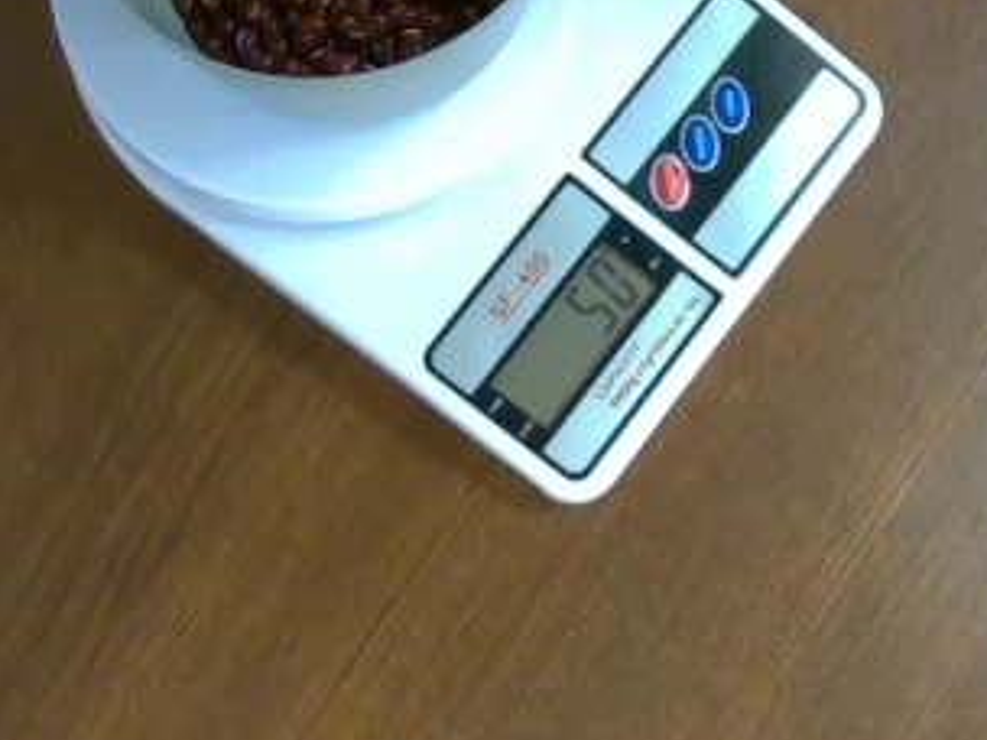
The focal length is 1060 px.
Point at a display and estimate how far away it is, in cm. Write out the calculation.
Location: (608, 293)
Edges: (517, 407), (630, 264)
Apparent size = √((630 − 517)² + (407 − 264)²) = 182 px
Actual size ≈ 5.1 cm
Distance = focal length × actual size / apparent size = 1060 × 5.1 / 182 = 29.7 cm
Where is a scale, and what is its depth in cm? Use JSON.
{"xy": [530, 235], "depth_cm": 29.2}
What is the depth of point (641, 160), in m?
0.30
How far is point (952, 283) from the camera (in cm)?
31.5
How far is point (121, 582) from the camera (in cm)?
30.1
